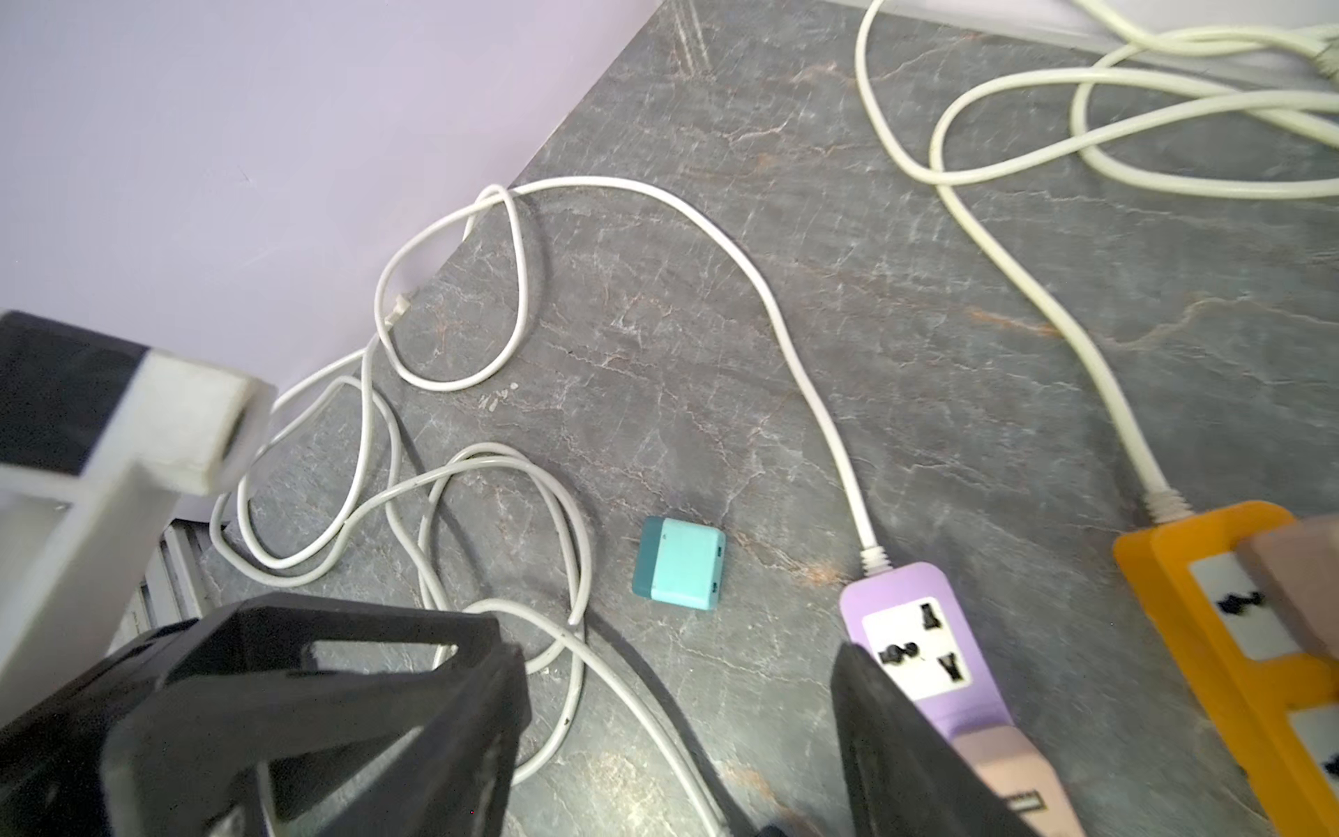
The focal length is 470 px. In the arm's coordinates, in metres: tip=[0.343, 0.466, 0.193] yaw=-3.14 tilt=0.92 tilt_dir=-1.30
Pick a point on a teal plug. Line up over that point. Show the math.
Teal plug: at (679, 573)
Going straight down, the gripper lands at: (782, 639)
Error right in the picture ≈ -0.049 m
Error up in the picture ≈ 0.031 m
Picture right, in the arm's axes = (cos(yaw), sin(yaw)) = (cos(-3.14), sin(-3.14)) = (-1.000, -0.002)
Picture up, in the arm's axes = (-sin(yaw), cos(yaw)) = (0.002, -1.000)
Move = error right · picture right + error up · picture up = -0.049 · (-1.000, -0.002) + 0.031 · (0.002, -1.000) = (0.049, -0.031) m
Target = tip + move = (0.343, 0.466) + (0.049, -0.031) = (0.392, 0.435) m
Distance to move = √(0.049² + (-0.031)²) = 0.058 m
Lined up to begin with (within 0.02 m)? 0.058 ≥ 0.02, so no
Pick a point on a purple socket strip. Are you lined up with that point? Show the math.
Purple socket strip: at (899, 586)
Going straight down, the gripper lands at: (782, 639)
Error right in the picture ≈ 0.059 m
Error up in the picture ≈ 0.022 m
Picture right, in the arm's axes = (cos(yaw), sin(yaw)) = (cos(-3.14), sin(-3.14)) = (-1.000, -0.002)
Picture up, in the arm's axes = (-sin(yaw), cos(yaw)) = (0.002, -1.000)
Move = error right · picture right + error up · picture up = 0.059 · (-1.000, -0.002) + 0.022 · (0.002, -1.000) = (-0.059, -0.022) m
Target = tip + move = (0.343, 0.466) + (-0.059, -0.022) = (0.284, 0.444) m
Distance to move = √((-0.059)² + (-0.022)²) = 0.063 m
Lined up (within 0.02 m)? 0.063 ≥ 0.02, so no
